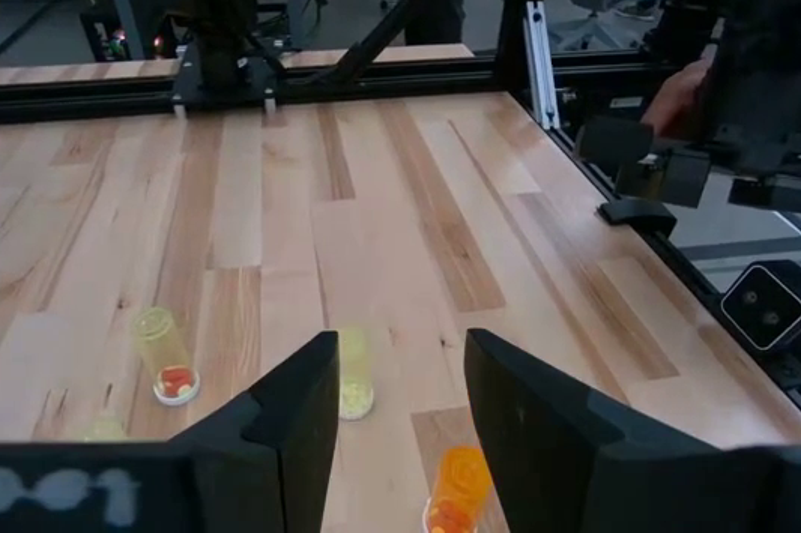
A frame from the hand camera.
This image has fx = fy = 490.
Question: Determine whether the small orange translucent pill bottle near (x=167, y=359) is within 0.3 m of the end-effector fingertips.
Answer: yes

